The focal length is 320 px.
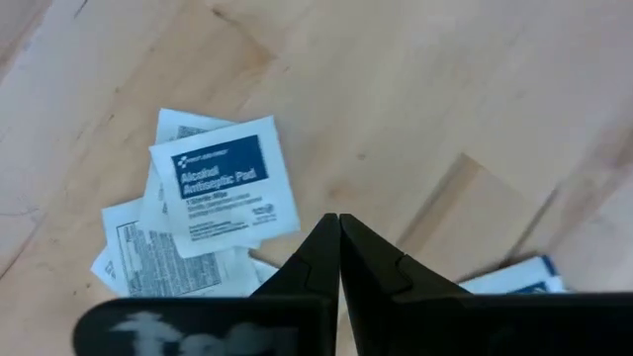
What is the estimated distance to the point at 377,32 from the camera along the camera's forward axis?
13.5 cm

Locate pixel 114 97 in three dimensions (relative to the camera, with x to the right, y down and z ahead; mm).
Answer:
(-84, -34, 135)

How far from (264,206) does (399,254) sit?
2.85 inches

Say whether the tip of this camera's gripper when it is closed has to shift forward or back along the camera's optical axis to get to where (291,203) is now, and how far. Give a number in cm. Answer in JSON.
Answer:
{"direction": "forward", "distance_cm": 2.6}

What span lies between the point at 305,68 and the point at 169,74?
0.187 ft

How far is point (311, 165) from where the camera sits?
0.138 m

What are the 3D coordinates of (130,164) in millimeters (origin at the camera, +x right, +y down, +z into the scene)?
(-78, -5, 137)

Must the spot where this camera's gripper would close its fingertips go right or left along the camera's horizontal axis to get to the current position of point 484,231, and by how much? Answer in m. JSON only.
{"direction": "right", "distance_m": 0.064}

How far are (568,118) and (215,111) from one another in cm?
15.1

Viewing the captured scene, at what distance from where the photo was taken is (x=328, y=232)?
0.089 metres

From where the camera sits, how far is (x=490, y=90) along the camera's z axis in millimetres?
137

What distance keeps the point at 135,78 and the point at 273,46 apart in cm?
5.9

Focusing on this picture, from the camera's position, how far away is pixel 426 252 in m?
0.140

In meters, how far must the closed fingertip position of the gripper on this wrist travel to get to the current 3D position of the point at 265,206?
0.041

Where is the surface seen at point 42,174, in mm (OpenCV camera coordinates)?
(-117, -1, 137)

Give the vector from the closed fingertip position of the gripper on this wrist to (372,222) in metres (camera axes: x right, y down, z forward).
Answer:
(0.015, 0.001, 0.030)

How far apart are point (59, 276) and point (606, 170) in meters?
0.243

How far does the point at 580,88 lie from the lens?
0.137 meters

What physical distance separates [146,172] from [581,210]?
0.619ft

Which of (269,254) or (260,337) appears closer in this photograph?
(260,337)

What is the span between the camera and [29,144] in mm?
136

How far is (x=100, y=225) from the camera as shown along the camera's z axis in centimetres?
13.8

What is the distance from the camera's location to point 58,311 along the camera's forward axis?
5.54 inches

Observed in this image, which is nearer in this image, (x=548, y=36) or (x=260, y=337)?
(x=260, y=337)
